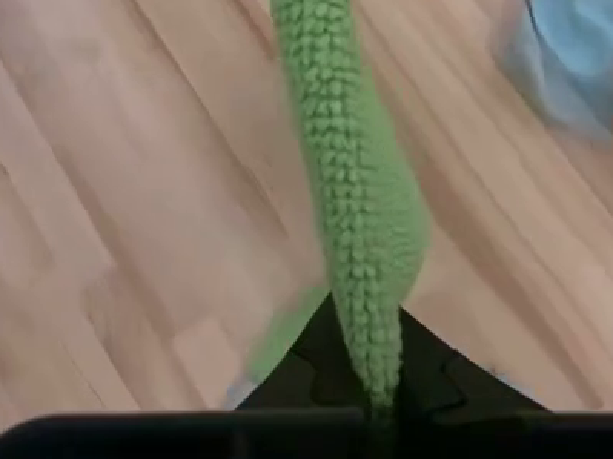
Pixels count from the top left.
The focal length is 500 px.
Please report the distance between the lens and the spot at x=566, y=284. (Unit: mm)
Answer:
Depth: 407 mm.
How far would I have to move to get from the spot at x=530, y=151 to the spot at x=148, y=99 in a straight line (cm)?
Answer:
34.3 cm or so.
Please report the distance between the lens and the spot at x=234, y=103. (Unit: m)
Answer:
The camera is 0.448 m from the spot at x=234, y=103.
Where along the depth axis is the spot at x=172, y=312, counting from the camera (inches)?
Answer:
Its depth is about 17.0 in.
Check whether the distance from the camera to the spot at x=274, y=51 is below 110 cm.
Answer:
yes
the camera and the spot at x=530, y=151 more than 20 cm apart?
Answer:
yes
